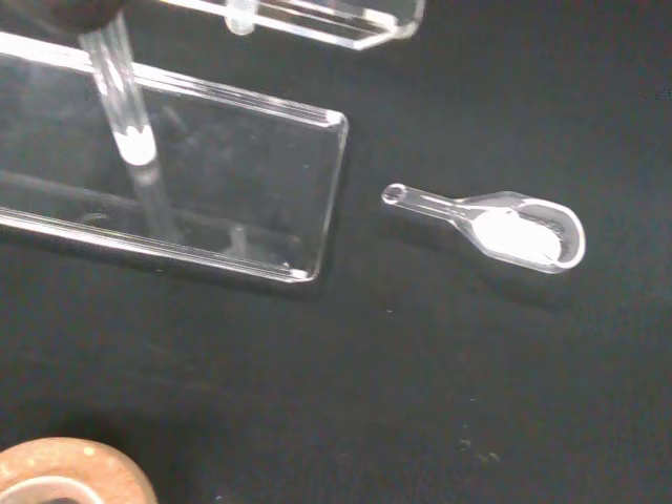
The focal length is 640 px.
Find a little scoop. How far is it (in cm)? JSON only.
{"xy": [532, 233], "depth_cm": 33.7}
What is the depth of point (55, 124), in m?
0.323
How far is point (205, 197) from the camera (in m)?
0.324
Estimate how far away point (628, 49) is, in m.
0.395
